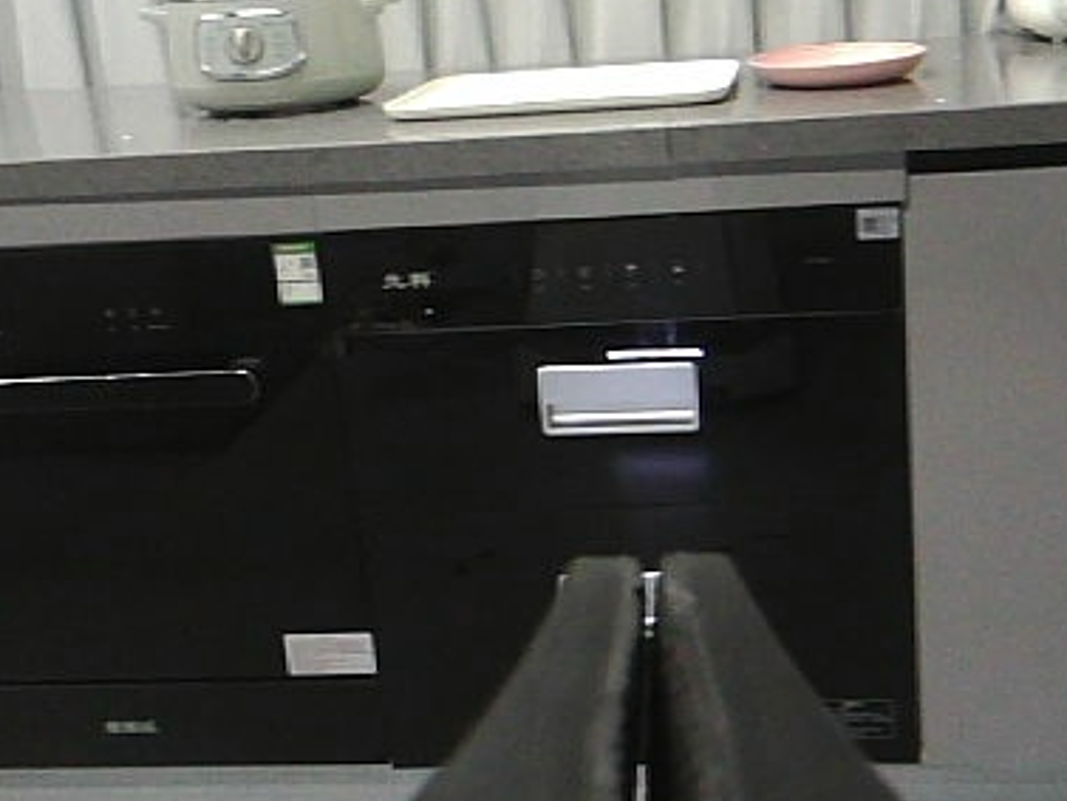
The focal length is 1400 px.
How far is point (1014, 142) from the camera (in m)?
1.298
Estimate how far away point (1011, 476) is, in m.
1.391
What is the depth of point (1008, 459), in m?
1.388
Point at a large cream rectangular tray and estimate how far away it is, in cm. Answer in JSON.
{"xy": [564, 89], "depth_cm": 167.0}
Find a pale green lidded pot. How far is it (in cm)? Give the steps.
Position in the image: (267, 43)
Edge pixels: (167, 54), (382, 42)
Size in pixels = √((382 - 167)² + (54 - 42)²) = 215 px
Real size ≈ 25.1 cm
Depth = focal length · real size / size in pixels = 1400 · 25.1 / 215 = 163.4 cm
